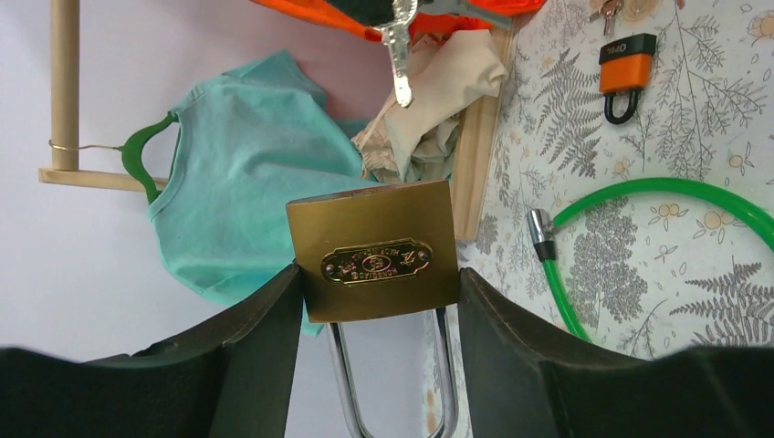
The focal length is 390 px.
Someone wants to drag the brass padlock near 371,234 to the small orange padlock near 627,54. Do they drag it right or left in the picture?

right

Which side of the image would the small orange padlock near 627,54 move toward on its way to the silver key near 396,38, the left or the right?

left

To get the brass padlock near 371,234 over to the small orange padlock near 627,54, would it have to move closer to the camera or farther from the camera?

farther

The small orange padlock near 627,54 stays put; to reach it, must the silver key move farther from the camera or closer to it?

farther

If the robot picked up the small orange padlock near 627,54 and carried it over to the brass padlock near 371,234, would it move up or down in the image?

down

